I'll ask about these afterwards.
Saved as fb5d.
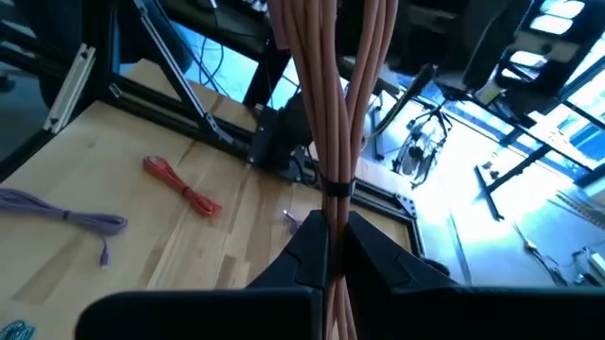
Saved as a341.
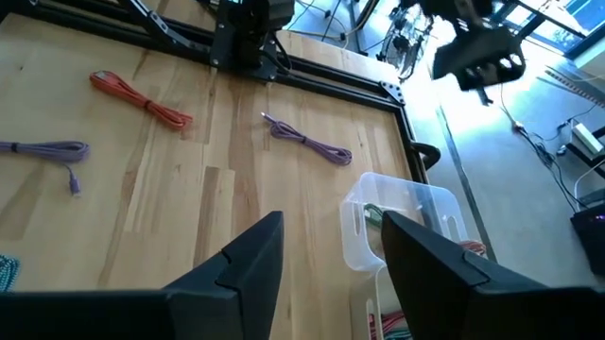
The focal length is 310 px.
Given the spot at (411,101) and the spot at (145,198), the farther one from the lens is the spot at (411,101).
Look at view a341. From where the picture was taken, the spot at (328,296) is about 44.1 cm away.
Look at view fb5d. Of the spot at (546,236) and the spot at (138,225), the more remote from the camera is the spot at (546,236).
